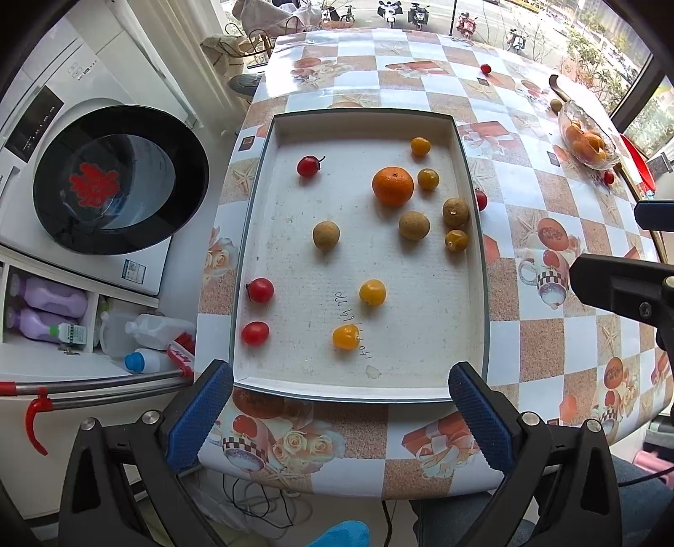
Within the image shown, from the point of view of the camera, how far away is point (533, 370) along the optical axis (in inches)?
7.77

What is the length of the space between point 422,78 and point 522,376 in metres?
0.423

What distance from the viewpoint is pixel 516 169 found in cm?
24.3

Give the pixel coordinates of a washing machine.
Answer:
[122,180]

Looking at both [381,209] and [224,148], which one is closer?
[381,209]

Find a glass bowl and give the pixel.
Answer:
[566,112]

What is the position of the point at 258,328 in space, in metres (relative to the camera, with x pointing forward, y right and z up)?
(0.216, -0.071, -0.036)

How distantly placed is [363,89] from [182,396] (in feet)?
1.303

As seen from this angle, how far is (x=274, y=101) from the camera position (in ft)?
0.995

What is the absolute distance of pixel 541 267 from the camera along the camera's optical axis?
0.217 metres

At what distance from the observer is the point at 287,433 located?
209mm

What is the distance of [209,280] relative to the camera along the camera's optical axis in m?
0.253

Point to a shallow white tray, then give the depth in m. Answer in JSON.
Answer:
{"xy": [471, 252], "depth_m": 0.216}

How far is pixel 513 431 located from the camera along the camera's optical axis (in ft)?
0.182

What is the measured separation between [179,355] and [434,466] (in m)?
0.663

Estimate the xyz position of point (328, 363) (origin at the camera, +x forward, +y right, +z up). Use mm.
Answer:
(218, -9, -66)

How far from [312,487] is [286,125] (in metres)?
0.392

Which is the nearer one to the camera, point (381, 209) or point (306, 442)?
point (306, 442)

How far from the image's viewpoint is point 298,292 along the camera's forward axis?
23.4cm

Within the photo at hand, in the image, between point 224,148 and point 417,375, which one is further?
point 224,148
